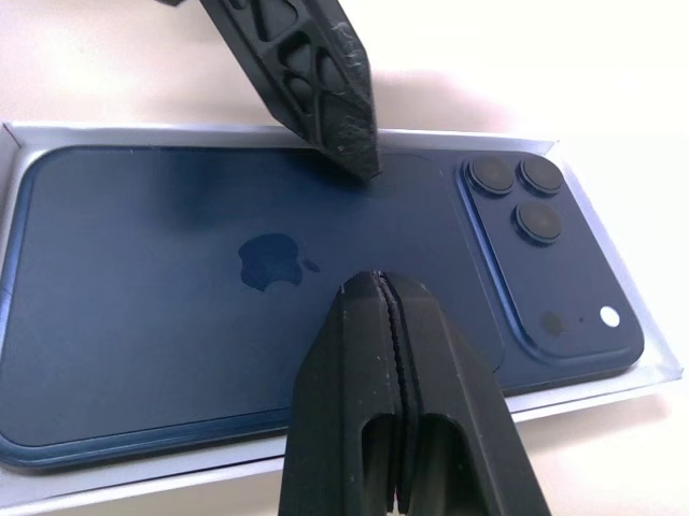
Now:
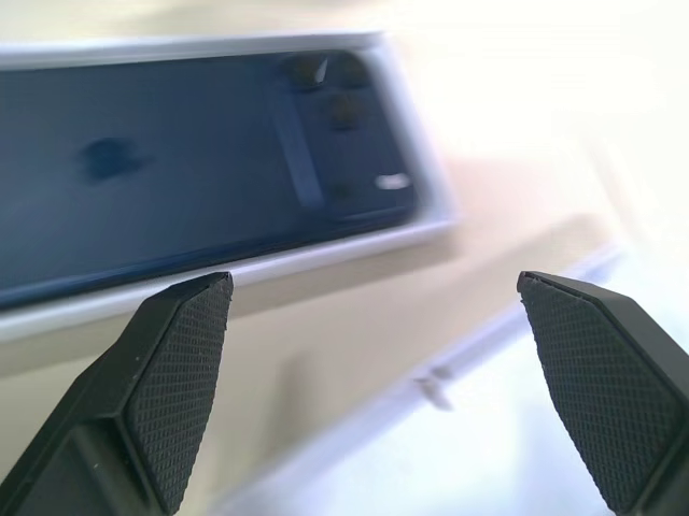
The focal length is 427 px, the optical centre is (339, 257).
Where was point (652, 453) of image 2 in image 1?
on the gripper
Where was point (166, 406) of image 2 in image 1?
on the gripper
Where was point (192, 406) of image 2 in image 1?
on the gripper
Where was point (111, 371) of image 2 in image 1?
on the gripper
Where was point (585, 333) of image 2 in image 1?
on the gripper
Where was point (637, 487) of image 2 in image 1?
on the gripper
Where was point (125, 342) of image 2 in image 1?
on the gripper
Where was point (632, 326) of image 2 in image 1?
on the gripper
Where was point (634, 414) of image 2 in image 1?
on the gripper
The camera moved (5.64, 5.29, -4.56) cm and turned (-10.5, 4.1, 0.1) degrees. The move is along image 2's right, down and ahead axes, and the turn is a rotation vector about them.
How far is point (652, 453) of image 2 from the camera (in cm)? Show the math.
Match in image 1: it moves with the camera, so can't triangulate
Estimated depth: about 6.1 cm
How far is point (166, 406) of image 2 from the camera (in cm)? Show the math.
Match in image 1: it moves with the camera, so can't triangulate
Estimated depth: about 6.5 cm
